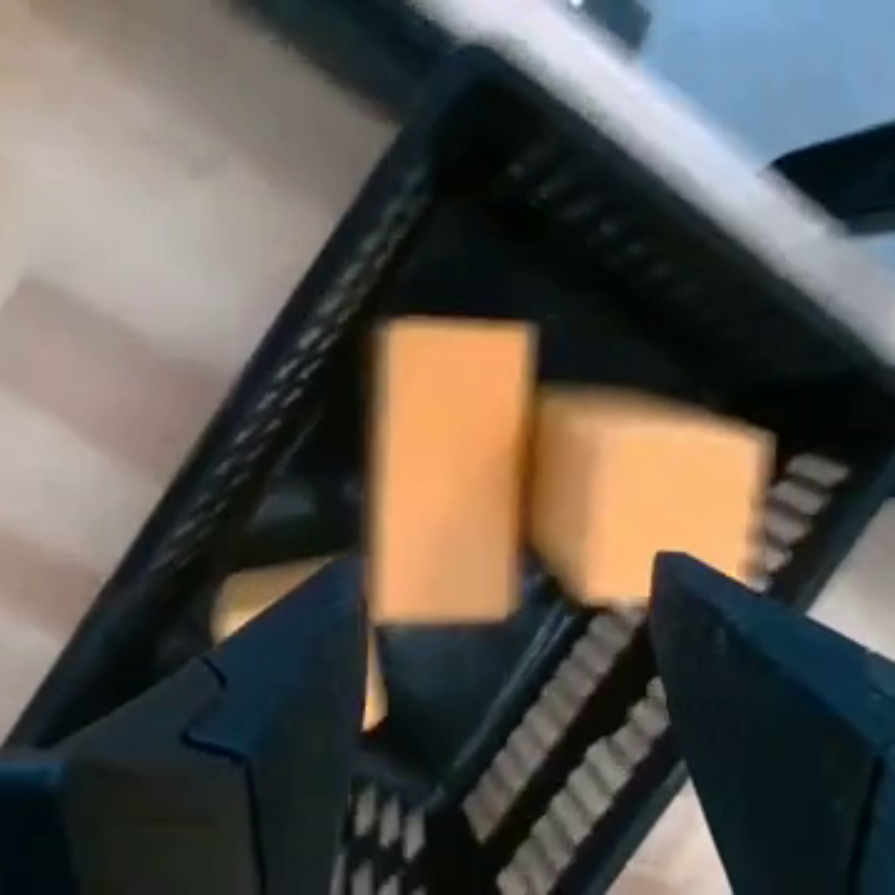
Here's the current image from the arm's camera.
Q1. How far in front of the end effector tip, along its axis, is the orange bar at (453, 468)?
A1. 55 mm

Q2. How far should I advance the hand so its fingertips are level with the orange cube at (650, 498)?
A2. 33 mm

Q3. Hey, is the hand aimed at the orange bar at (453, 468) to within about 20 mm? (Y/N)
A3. Y

